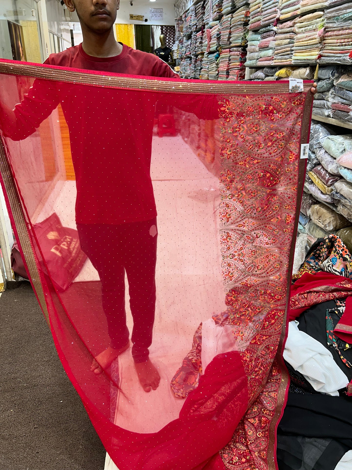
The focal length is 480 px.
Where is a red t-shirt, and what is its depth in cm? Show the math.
Position in the image: (107, 131)
Opposite edges: (80, 46), (128, 221)
Apparent span = sqrt((128 - 80)^2 + (221 - 46)^2) = 181 px
Physical span ≈ 67.0 cm
Depth = focal length * physical span / apparent span = 480 * 67.0 / 181 = 177.7 cm
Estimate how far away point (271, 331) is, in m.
2.04
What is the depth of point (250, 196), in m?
1.92
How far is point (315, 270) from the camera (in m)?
2.60
